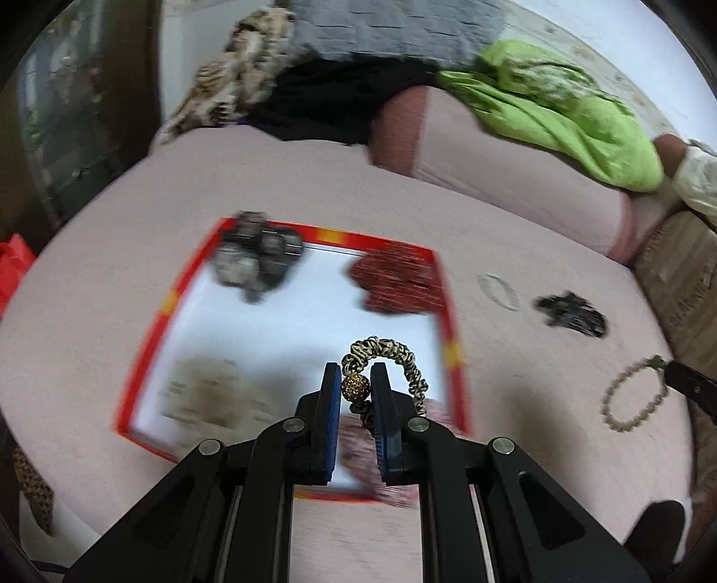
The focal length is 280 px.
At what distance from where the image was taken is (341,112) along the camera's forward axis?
1.741 ft

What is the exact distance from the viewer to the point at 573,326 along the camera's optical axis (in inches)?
12.71

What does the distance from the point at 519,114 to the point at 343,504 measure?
69.5 centimetres

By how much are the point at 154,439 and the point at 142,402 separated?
0.033 m

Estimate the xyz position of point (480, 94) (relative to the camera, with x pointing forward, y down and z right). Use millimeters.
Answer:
(428, -444, 268)

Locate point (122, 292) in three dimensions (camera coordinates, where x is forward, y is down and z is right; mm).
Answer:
(235, -10, -273)

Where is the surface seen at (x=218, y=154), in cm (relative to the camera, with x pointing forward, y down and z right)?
(46.6, -30.6, -28.8)

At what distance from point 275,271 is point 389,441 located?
20.4cm

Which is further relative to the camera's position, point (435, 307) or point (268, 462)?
point (435, 307)

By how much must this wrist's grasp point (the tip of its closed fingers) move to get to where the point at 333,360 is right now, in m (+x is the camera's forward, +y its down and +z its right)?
(0.098, 0.016, -0.019)

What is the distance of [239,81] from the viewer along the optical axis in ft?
1.581

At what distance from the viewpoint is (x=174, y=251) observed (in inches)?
11.35

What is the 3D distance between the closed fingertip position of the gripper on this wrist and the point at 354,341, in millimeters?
116

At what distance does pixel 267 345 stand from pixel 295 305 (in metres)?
0.051

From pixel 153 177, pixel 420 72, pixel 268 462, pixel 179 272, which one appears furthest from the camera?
pixel 420 72

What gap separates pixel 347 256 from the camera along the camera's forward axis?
0.319 meters

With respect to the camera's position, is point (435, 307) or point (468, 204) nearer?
point (435, 307)

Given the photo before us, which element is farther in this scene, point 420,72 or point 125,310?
point 420,72

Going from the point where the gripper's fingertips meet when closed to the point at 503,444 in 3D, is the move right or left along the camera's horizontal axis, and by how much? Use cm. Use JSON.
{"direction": "right", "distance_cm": 4.3}

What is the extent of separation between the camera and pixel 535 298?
349mm

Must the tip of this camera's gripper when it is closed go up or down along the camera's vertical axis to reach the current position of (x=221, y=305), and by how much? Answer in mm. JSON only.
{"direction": "up", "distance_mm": 30}

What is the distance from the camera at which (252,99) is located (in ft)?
1.769

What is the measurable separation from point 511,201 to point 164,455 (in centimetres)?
72.5

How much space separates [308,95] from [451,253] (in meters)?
0.496

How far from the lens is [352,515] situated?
0.504 ft

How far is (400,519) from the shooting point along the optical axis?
0.155 meters

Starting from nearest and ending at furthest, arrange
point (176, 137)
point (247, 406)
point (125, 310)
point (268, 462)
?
point (268, 462)
point (247, 406)
point (125, 310)
point (176, 137)
